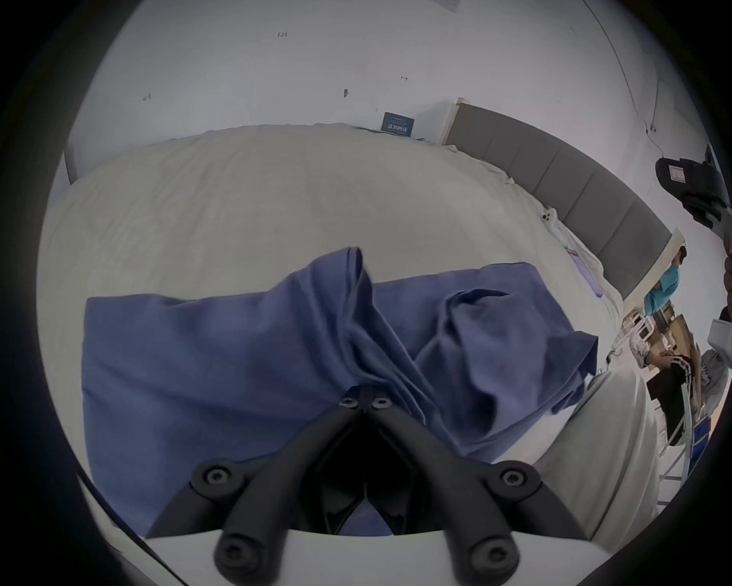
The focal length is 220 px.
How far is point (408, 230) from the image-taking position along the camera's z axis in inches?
10.12

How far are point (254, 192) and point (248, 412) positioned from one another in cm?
25.9

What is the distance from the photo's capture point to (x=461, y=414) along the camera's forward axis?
11.2 cm

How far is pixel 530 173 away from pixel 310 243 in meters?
0.84

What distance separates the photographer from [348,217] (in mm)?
245

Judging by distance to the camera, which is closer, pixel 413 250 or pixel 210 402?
pixel 210 402

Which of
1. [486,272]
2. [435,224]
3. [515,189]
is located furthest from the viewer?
[515,189]

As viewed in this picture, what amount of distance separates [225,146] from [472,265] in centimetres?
57.9

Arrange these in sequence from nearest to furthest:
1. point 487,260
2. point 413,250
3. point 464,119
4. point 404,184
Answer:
point 413,250, point 487,260, point 404,184, point 464,119

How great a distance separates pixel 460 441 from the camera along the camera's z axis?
105 mm

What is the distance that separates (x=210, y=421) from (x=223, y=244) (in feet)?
0.51

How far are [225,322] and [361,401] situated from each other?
9.7 cm

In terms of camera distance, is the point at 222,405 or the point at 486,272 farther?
the point at 486,272

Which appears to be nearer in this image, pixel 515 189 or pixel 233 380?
pixel 233 380

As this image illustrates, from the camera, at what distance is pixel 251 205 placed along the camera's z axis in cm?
22.0

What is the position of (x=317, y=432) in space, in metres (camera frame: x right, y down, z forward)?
(-0.018, 0.051, 0.068)

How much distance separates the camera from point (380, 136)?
70.0 cm

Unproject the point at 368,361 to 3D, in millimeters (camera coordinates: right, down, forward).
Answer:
(1, 37, 116)

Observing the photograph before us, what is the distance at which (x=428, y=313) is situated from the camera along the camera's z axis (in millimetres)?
159

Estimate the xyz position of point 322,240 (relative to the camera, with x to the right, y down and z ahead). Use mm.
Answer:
(-44, -53, 209)

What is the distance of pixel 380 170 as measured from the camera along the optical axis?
1.236ft

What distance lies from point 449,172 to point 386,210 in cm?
36.7

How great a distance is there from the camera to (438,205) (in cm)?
33.1
